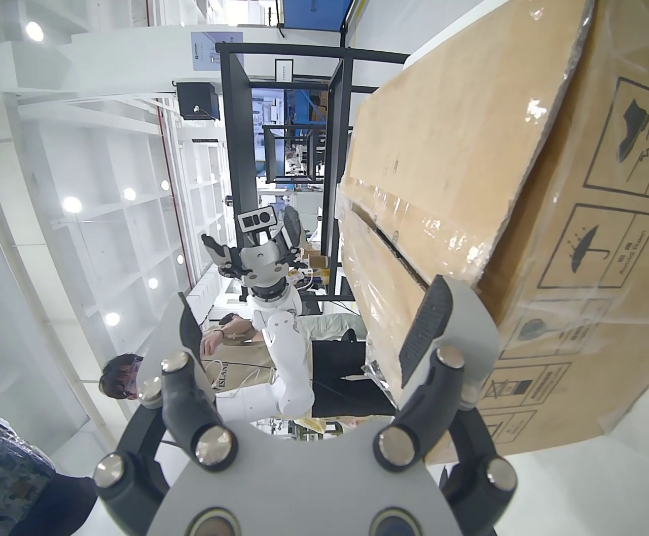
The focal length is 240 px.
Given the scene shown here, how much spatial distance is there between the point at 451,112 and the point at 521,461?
0.349 meters

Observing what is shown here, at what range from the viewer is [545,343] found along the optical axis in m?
0.111

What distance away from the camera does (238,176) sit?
0.768m

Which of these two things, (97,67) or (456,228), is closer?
(456,228)

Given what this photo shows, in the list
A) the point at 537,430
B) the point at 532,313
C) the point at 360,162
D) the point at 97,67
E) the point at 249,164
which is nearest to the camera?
the point at 532,313

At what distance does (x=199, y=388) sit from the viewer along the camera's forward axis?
2.68 inches

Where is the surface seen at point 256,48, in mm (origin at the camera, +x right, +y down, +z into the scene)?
(-158, -573, 612)

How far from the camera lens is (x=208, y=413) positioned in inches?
2.47

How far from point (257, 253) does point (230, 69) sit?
0.640 metres

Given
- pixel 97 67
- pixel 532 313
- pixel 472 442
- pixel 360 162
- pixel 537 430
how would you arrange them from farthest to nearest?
pixel 97 67 > pixel 360 162 > pixel 537 430 > pixel 532 313 > pixel 472 442

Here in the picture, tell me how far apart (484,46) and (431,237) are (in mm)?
92

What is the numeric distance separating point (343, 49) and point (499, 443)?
865mm

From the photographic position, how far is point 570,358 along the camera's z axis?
11.7 centimetres

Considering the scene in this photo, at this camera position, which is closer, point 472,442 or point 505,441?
point 472,442

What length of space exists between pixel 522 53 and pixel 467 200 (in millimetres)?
62

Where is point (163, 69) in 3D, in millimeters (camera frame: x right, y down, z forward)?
(-1871, -2402, 2814)

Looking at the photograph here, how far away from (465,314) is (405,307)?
0.079 meters

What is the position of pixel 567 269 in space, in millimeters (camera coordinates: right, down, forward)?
(101, 1, 92)

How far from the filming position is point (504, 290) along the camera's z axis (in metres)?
0.099

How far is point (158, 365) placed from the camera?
0.252 feet

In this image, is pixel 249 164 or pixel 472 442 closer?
pixel 472 442

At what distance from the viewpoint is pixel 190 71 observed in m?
2.868

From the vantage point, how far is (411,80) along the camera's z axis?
0.528 feet
